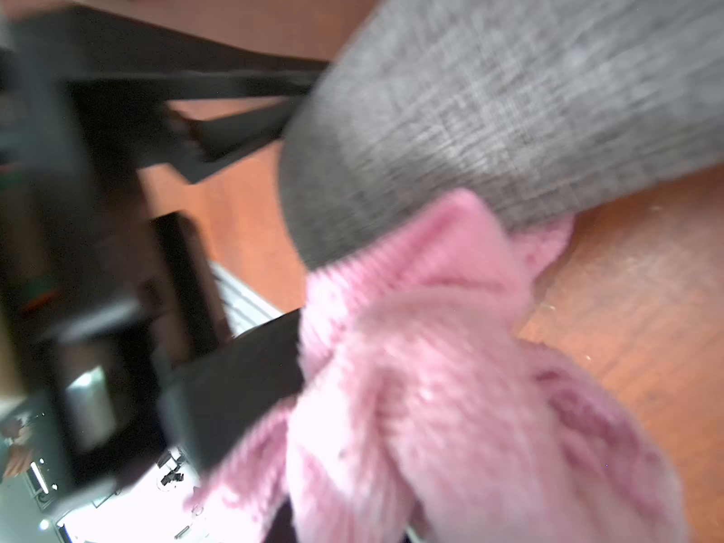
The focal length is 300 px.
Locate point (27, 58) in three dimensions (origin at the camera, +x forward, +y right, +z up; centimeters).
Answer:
(6.2, -7.3, 4.3)

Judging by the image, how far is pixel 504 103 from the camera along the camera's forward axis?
0.056 m

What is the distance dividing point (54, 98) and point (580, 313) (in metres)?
0.164

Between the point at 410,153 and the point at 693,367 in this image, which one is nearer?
the point at 410,153

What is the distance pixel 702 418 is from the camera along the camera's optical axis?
0.108 metres

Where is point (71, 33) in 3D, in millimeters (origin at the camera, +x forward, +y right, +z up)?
(65, -66, 50)

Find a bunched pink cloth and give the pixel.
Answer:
[437, 376]

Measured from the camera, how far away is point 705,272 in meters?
0.091

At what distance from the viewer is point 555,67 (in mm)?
52

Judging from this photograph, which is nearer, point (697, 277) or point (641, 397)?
point (697, 277)

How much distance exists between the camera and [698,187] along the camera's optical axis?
84 millimetres

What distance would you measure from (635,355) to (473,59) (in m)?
0.113

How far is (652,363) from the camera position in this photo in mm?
110

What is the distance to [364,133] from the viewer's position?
0.236 feet

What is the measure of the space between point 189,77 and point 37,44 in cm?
3.0

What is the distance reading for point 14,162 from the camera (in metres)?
0.062

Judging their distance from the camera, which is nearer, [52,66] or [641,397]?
[52,66]

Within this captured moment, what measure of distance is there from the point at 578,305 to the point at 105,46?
6.22 inches
